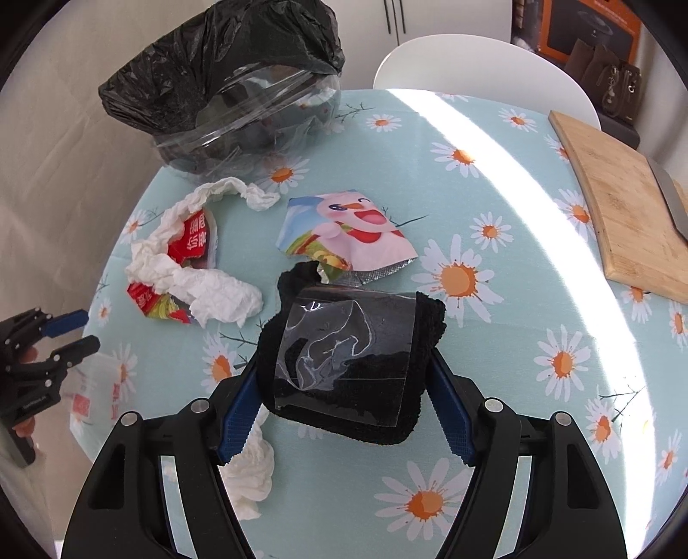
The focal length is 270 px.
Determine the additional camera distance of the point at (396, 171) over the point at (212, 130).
2 in

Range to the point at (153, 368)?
8 in

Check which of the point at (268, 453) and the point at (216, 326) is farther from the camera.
the point at (216, 326)

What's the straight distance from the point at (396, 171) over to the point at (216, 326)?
8 in

